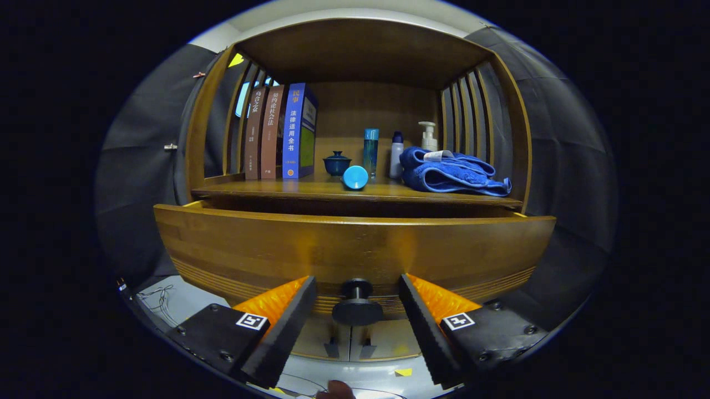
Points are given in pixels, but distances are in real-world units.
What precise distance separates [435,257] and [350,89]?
1.917 ft

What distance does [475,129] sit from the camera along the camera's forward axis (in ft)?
1.037

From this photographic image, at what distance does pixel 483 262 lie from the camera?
0.490 feet

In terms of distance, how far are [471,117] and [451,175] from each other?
272mm

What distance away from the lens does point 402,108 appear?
0.481 m

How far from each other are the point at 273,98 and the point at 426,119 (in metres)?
0.448

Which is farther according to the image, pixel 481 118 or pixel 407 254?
pixel 481 118

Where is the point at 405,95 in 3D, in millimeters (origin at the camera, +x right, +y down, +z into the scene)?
(147, -414, 467)

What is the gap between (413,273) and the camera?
14.8 cm

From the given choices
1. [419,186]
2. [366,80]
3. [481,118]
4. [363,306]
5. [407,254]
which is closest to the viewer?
[363,306]

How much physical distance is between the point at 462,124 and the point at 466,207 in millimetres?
319

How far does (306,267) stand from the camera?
0.144m

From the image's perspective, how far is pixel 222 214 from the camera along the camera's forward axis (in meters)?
0.134

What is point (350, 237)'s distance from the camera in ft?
0.450

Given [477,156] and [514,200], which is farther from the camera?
[477,156]

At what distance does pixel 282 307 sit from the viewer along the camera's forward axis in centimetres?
9.0

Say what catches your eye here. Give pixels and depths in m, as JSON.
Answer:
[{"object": "drawer", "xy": [355, 249], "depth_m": 0.140}]

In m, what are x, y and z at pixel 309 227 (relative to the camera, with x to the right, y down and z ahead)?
(-0.038, 0.018, 0.134)
